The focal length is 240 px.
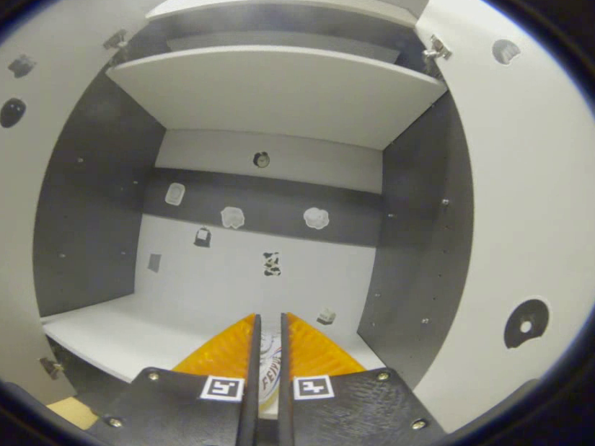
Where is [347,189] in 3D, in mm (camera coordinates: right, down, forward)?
(101, -77, 451)

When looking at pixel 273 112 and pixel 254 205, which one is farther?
pixel 254 205

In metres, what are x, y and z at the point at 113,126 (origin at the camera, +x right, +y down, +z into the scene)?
(-0.300, -0.184, 0.257)

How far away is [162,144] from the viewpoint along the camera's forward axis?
429mm

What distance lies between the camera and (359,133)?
1.360 feet

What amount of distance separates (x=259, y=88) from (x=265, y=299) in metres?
0.427

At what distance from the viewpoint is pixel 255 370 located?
0.080m

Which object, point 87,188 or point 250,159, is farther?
point 250,159

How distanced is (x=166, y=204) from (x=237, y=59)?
347 millimetres

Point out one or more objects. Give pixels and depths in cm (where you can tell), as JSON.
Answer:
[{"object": "yellow sole", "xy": [268, 376]}, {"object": "white cabinet shelf", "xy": [126, 333], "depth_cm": 23.3}]

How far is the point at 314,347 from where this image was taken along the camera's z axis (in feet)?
0.338

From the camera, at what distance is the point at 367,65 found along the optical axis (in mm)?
223

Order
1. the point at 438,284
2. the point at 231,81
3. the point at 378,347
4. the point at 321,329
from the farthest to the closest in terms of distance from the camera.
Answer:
the point at 321,329
the point at 378,347
the point at 231,81
the point at 438,284

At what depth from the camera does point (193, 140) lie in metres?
0.438

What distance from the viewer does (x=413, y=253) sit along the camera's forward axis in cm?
30.8

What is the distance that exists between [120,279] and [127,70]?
444 mm

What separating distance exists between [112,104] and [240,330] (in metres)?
0.409

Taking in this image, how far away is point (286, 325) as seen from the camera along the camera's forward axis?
0.130 m
